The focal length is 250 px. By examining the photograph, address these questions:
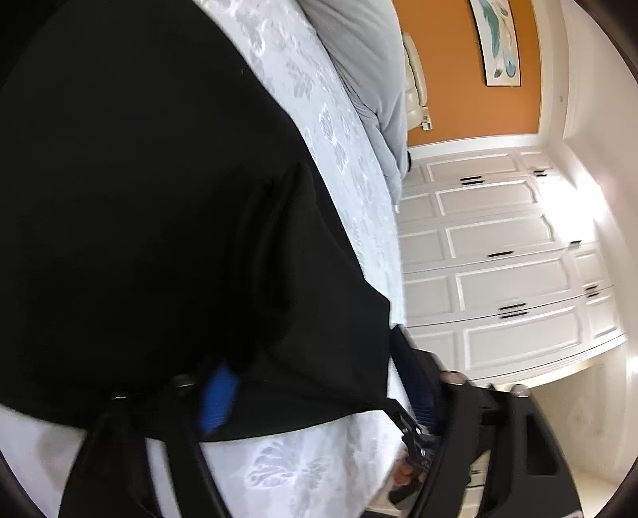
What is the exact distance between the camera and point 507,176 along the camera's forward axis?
5.578ft

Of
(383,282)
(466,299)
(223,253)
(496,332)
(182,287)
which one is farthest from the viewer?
(466,299)

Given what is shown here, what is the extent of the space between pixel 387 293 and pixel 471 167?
82.38 inches

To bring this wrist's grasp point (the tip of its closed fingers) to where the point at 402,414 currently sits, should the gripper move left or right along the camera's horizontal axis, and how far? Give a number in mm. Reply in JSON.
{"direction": "right", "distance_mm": 80}

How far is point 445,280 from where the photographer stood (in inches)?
63.72

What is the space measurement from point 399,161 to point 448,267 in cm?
88.6

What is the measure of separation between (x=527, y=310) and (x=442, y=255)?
0.788 meters

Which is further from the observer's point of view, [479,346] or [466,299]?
[466,299]

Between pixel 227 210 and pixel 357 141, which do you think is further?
pixel 357 141

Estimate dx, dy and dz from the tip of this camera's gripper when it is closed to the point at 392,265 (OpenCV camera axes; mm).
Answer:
(244, -43, 683)

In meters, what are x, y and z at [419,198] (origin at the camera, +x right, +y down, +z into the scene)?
(0.879, -0.614, 2.010)

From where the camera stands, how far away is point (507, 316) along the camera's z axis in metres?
1.315

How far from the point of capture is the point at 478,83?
4.312ft

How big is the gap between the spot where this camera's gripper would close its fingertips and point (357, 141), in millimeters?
626

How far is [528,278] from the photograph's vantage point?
132.4cm

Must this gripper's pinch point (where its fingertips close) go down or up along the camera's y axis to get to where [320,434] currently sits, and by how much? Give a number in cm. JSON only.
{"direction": "down", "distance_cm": 11.8}

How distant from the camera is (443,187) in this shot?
1.951m

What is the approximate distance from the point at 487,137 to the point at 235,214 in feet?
8.812

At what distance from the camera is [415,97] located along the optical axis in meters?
1.422

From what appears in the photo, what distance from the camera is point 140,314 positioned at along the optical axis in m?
0.074

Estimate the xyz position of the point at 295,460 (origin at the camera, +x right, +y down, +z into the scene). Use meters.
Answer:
(-0.019, 0.148, 0.148)

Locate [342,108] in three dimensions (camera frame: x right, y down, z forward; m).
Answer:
(0.055, -0.403, 0.530)

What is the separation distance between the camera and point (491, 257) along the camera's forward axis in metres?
1.522

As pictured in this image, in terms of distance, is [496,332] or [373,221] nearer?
[373,221]

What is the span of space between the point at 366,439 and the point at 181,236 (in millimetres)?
381

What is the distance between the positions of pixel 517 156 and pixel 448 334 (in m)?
1.967

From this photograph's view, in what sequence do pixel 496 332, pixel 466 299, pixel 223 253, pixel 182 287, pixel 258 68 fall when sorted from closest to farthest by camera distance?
pixel 182 287 < pixel 223 253 < pixel 258 68 < pixel 496 332 < pixel 466 299
